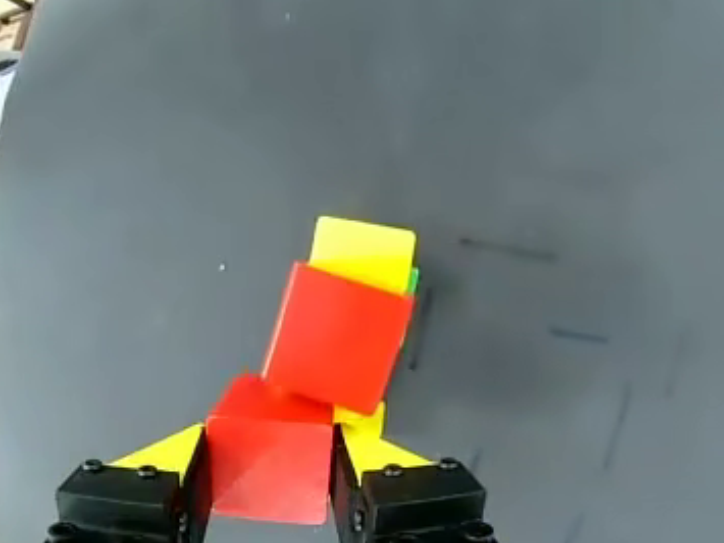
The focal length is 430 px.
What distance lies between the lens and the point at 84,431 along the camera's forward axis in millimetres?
235

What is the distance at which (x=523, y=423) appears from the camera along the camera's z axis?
0.212 meters

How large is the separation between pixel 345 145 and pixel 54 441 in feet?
0.944

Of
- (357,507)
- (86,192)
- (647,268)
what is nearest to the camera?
(357,507)

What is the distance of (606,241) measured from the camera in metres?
0.206

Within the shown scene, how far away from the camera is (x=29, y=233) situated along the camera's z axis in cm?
23.6

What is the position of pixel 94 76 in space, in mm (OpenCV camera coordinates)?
(-174, -135, 228)

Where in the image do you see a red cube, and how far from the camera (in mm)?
[276,468], 92 mm

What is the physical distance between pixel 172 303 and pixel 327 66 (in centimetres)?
15.9

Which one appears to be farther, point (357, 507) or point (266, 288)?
point (266, 288)

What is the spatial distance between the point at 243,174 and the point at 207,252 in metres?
0.047

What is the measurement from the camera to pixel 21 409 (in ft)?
0.790

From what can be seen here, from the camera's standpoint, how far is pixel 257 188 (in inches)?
8.69

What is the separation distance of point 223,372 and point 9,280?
0.616ft

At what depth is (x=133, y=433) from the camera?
0.231 meters

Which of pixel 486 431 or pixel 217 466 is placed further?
pixel 486 431

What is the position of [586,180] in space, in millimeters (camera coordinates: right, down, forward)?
(122, -47, 206)

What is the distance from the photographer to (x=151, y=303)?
22.8cm
